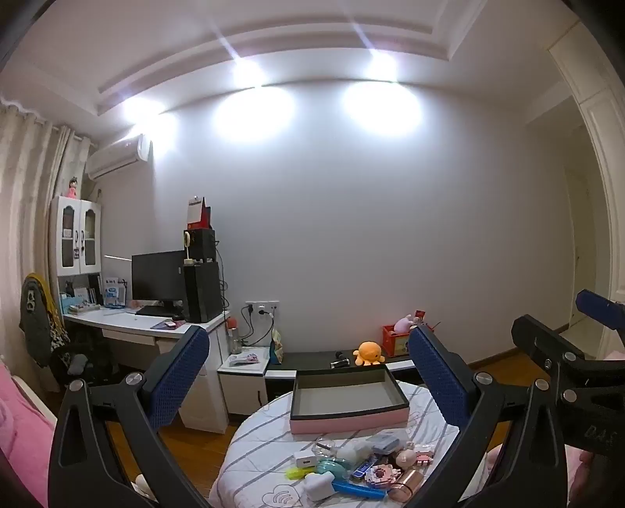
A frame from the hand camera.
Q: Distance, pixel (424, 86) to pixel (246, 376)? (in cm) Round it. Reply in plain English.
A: Pixel (424, 86) and pixel (246, 376) sit about 267 cm from each other.
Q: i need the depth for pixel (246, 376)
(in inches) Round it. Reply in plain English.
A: The z-distance from the camera to pixel (246, 376) is 49 in.
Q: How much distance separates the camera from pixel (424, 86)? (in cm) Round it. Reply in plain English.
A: Measured from the camera, pixel (424, 86) is 156 cm away.
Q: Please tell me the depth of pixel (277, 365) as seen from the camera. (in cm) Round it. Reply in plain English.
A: From the viewpoint of this photo, pixel (277, 365) is 143 cm away.
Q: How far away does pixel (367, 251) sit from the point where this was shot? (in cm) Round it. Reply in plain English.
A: The distance from the camera to pixel (367, 251) is 161 cm.
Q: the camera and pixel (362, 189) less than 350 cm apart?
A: yes
